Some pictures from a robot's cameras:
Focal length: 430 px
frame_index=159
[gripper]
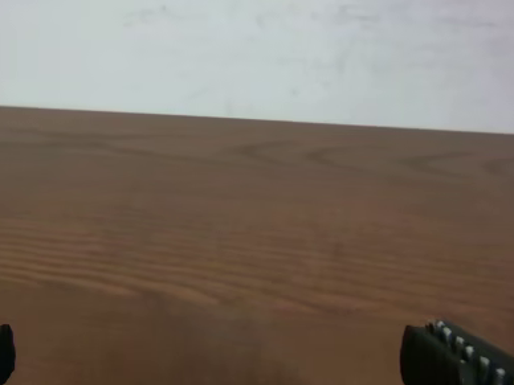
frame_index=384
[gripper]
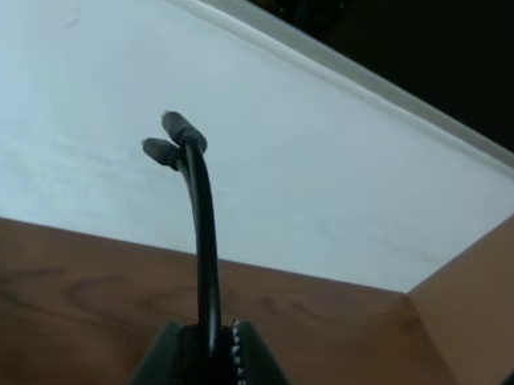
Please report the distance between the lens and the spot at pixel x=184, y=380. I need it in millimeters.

around 77 millimetres

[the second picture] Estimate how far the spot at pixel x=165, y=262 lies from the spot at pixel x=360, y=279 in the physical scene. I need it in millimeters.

around 473 millimetres

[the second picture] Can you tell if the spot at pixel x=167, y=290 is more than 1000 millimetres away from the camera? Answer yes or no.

no

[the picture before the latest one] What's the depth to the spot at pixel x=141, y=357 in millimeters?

around 274 millimetres

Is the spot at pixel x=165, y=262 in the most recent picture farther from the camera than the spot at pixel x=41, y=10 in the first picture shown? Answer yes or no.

yes

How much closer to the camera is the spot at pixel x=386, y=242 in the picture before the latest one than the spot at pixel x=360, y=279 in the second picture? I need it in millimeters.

556 millimetres

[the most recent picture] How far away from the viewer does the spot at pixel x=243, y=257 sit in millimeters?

around 765 millimetres

